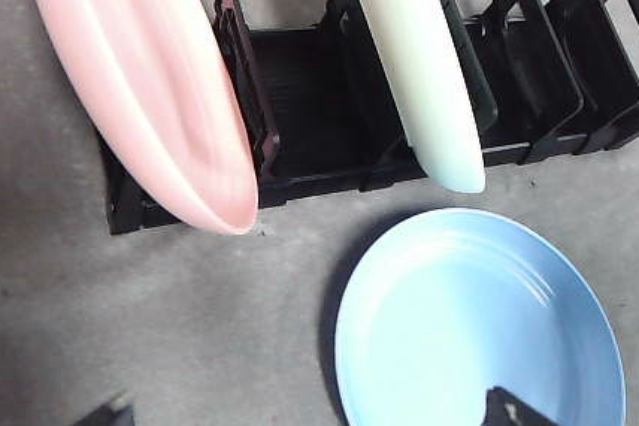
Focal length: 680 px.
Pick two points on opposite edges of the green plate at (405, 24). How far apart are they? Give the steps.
Actual span ≈ 3.5 cm
Opposite edges: (378, 51), (447, 26)
Span in the image = √((447 − 378)² + (51 − 26)²) = 73 px
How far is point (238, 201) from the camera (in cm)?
35.7
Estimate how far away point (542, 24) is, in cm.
45.6
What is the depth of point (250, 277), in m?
0.399
